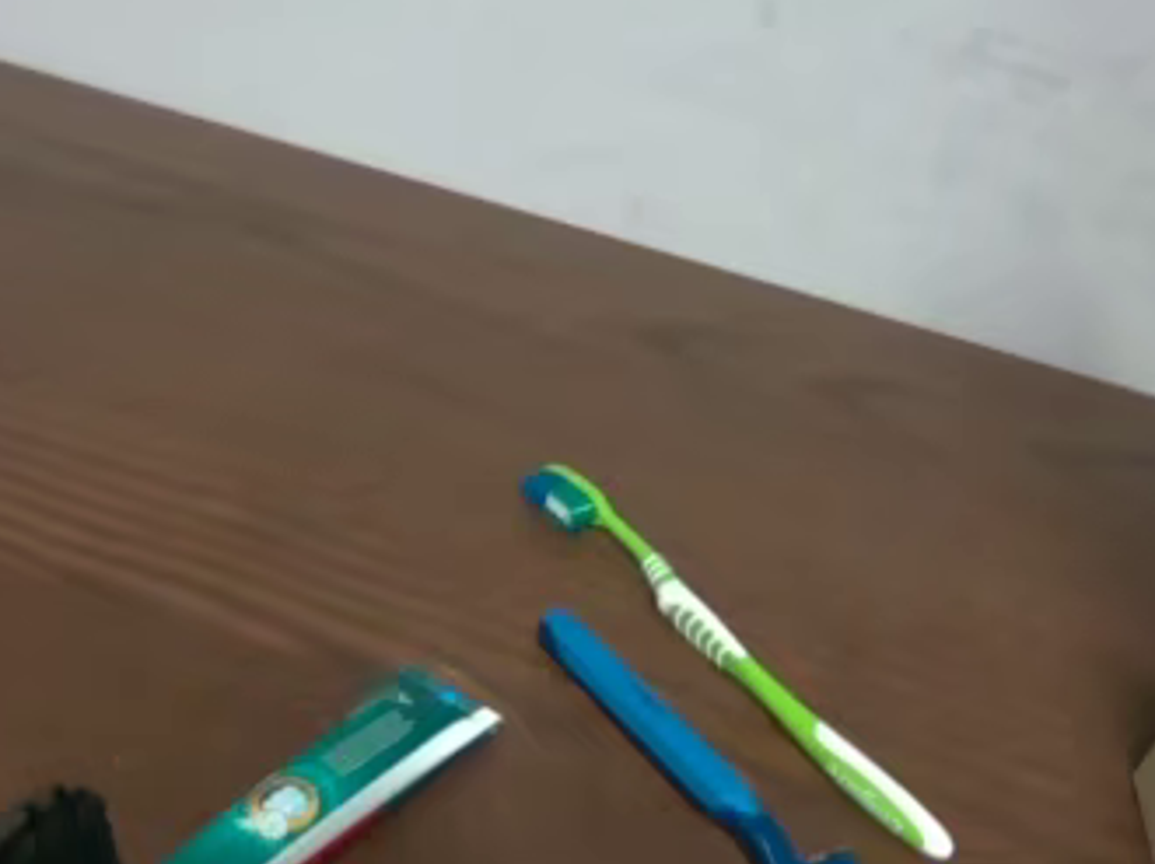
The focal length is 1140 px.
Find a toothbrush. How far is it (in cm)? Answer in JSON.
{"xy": [565, 498], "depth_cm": 39.8}
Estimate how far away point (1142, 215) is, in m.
0.57
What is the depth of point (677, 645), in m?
0.36
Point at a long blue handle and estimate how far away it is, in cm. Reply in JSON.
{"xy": [705, 778], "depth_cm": 30.0}
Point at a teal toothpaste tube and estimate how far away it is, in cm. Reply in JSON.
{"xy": [418, 725], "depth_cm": 29.6}
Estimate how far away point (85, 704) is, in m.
0.29
